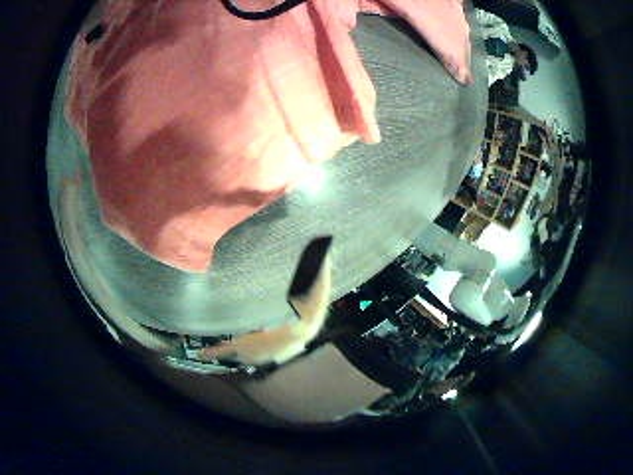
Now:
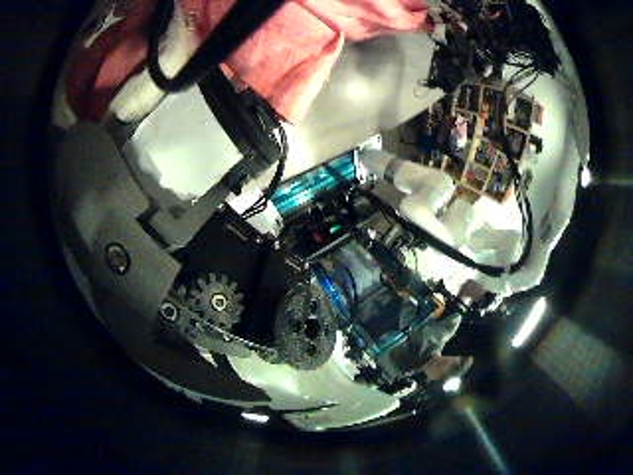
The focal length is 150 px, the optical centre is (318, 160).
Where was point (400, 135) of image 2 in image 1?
hidden
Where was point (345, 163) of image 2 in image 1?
hidden
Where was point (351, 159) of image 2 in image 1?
hidden
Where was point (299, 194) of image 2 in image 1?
hidden
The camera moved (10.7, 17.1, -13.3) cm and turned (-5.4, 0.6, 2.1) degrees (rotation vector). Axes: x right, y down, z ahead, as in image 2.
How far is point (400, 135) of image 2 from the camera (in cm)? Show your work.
In image 1: hidden, so can't triangulate
Depth ≈ 173.9 cm
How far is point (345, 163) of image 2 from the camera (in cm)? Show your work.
In image 1: hidden, so can't triangulate
Depth ≈ 52.6 cm
